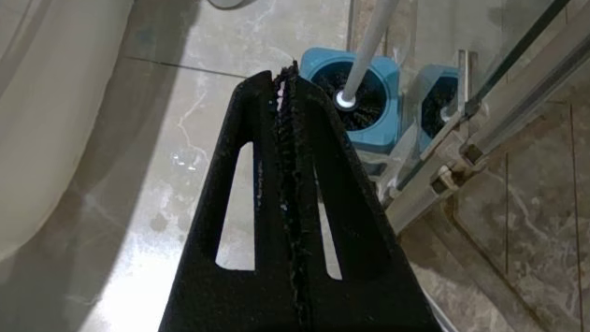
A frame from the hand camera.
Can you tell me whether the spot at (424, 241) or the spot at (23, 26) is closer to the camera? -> spot at (23, 26)
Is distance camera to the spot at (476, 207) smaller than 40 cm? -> Nope.
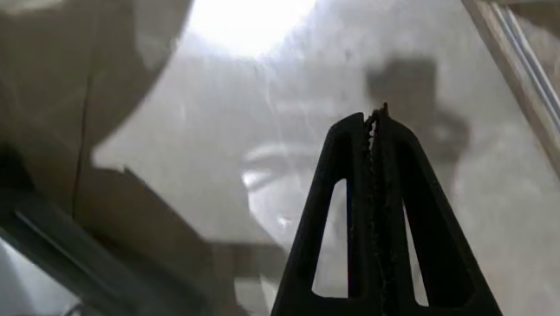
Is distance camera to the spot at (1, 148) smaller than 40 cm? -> Nope.
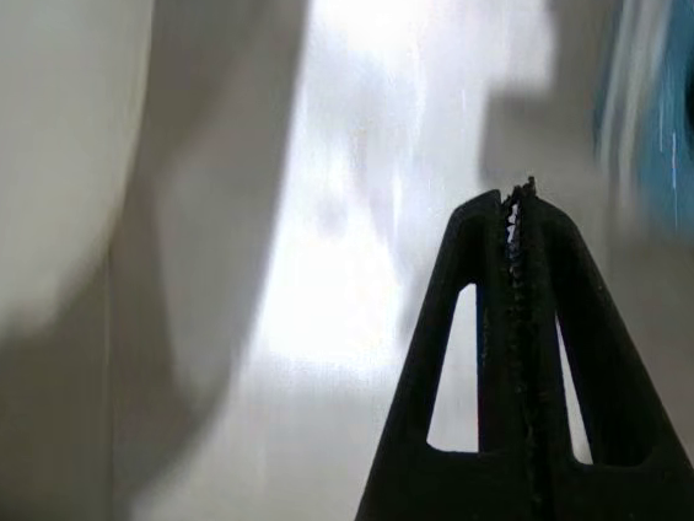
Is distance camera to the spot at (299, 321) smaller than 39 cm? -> Nope.
